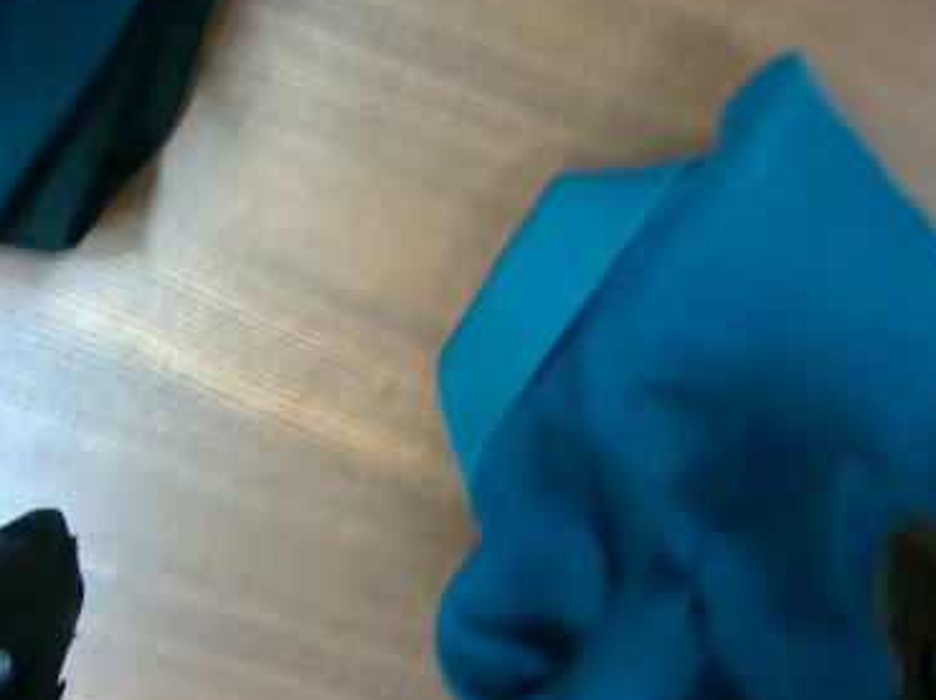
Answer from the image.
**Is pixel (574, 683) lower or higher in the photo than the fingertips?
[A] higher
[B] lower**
[B]

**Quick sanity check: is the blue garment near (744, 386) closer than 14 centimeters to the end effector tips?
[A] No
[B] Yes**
[A]

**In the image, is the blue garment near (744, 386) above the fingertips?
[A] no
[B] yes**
[B]

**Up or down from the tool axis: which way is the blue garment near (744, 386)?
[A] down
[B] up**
[A]

